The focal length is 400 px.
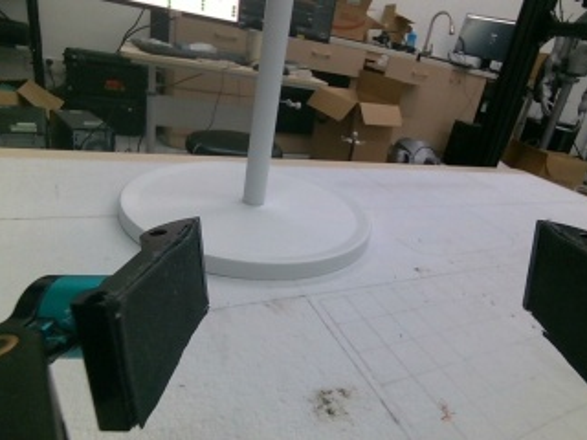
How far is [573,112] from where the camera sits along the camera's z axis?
353.1cm

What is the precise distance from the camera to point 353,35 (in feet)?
9.504

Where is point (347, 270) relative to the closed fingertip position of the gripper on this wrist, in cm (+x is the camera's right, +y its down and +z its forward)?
(2.1, 3.0, 18.2)

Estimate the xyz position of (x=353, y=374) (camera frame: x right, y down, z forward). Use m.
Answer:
(0.031, 0.079, 0.201)

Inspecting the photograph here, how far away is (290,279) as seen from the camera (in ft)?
0.895

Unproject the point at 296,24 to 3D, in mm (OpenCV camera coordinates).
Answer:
(17, -938, 1909)

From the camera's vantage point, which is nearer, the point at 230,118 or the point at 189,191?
the point at 189,191

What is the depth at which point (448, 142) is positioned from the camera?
3.340 meters

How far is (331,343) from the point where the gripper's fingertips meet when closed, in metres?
0.124

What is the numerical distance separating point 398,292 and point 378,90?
8.556 feet

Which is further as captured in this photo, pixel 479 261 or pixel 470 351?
pixel 479 261

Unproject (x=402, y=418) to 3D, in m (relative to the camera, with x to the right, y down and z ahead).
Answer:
(0.051, 0.092, 0.180)

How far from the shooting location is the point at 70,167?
39.2 cm

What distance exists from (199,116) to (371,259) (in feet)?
6.166

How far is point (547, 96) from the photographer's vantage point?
325.6 cm

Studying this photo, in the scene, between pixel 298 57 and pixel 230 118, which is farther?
pixel 298 57

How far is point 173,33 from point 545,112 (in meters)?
3.050

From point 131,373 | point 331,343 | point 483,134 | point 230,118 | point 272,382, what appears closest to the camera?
point 131,373

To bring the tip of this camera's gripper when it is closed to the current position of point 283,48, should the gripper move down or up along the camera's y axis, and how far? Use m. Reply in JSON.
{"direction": "up", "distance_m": 0.135}

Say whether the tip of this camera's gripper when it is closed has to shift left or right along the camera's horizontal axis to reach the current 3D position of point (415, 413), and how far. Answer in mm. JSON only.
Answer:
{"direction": "right", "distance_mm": 39}

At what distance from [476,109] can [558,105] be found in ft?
2.158

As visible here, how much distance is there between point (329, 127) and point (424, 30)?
162.0 centimetres

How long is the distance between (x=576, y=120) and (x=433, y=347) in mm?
4089

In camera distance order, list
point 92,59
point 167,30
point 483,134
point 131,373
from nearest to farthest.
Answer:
1. point 131,373
2. point 483,134
3. point 167,30
4. point 92,59

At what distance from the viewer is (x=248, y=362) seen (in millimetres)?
200

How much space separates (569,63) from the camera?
301.8 centimetres

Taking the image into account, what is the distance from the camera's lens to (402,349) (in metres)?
0.224
